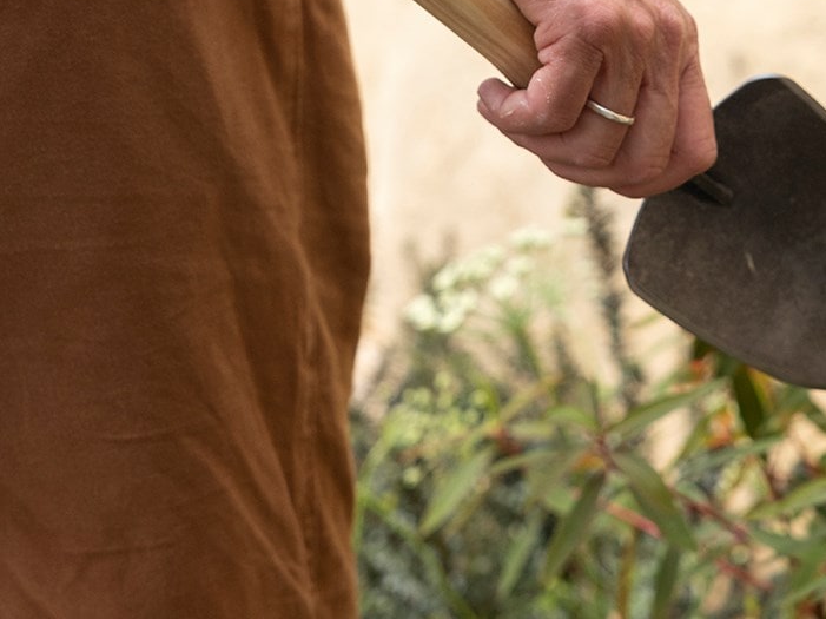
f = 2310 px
> Guess how far the green leaf located at (x=573, y=527) is from the lens. (in mm)
Roughly 905 mm.
> distance from camera to point (x=123, y=197)? (in mm)
Roughly 668 mm from the viewpoint.
> Which is the far one, the trowel or point (x=22, y=388)?
The trowel lies farther out.
> How far does the camera sit from point (x=26, y=237)? (in mm)
Roughly 662 mm from the viewpoint.
